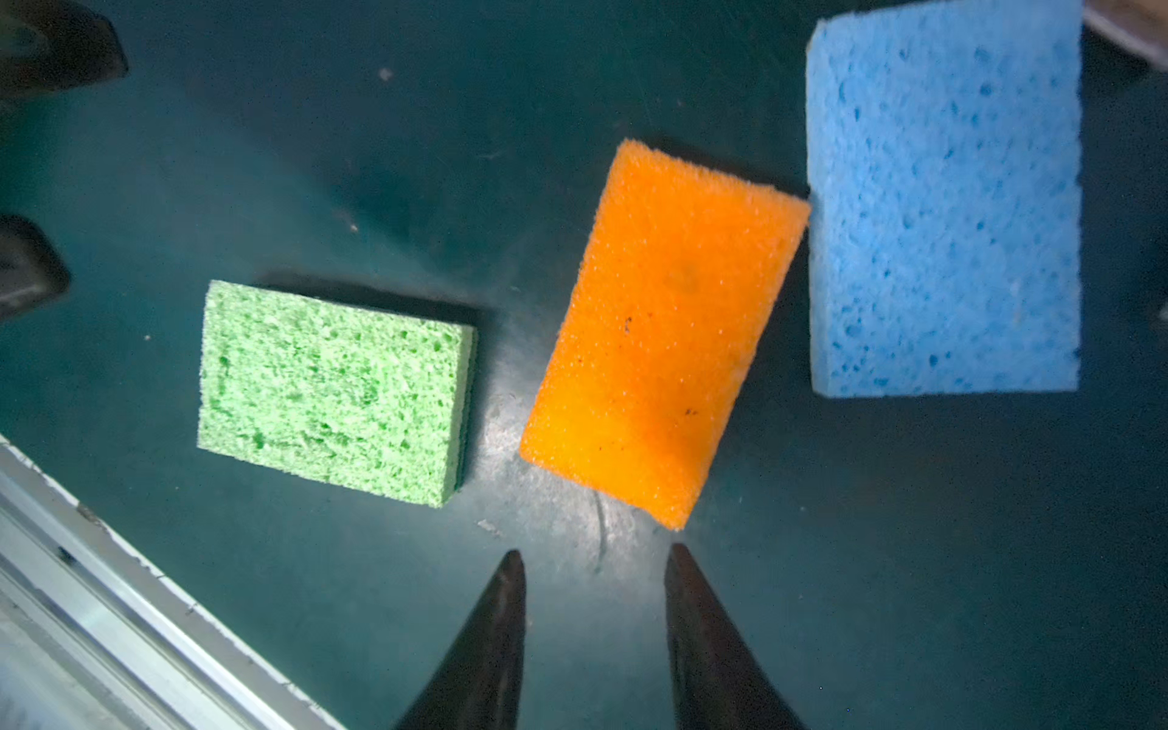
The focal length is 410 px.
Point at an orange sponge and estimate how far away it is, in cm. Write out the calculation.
Position in the image: (695, 234)
Edge pixels: (571, 299), (748, 368)
Apparent size = √((748 − 571)² + (368 − 299)²) = 190 px
Physical size ≈ 6.5 cm
Depth = focal length × physical size / apparent size = 410 × 6.5 / 190 = 14.0 cm
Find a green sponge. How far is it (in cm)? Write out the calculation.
Position in the image: (334, 389)
Edge pixels: (315, 478), (346, 306)
Apparent size = √((346 − 315)² + (478 − 306)²) = 175 px
Physical size ≈ 6.9 cm
Depth = focal length × physical size / apparent size = 410 × 6.9 / 175 = 16.2 cm
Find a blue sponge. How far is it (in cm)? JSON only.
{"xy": [943, 87], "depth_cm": 13.3}
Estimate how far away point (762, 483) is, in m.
0.162
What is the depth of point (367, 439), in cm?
16.5
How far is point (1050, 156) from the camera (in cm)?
12.9
